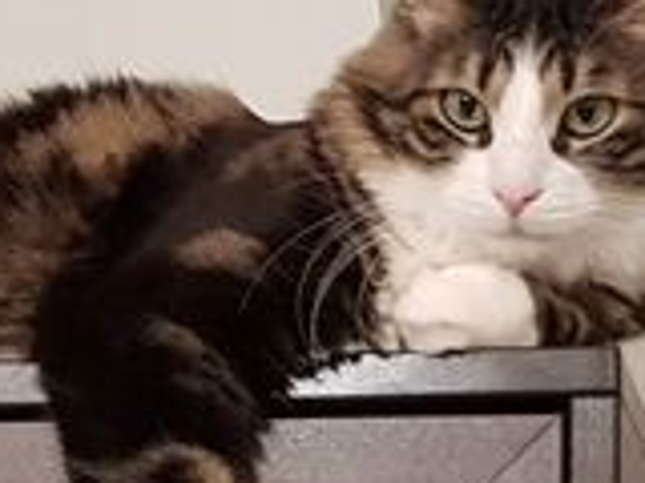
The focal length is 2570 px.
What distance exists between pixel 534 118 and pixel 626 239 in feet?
0.23

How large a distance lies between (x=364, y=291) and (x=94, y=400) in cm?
12

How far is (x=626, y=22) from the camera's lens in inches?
41.4

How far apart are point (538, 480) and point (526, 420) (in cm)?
2

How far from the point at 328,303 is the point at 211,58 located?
2.29 ft

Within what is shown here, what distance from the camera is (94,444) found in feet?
3.06

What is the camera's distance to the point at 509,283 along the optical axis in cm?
98

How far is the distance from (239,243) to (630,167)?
0.16 meters

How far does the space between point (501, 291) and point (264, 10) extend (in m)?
0.71

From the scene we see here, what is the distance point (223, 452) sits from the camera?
0.93 meters

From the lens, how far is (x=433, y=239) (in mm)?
1020

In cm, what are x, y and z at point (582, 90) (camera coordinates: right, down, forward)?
(10, -6, 103)

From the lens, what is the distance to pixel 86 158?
1161 millimetres

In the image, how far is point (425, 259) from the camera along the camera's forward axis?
3.32ft

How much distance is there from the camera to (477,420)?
0.90m

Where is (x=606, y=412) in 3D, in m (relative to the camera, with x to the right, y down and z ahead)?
(0.10, 0.06, 0.89)

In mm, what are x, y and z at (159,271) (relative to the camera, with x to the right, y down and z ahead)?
(-63, 12, 1002)

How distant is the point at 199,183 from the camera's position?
1090mm
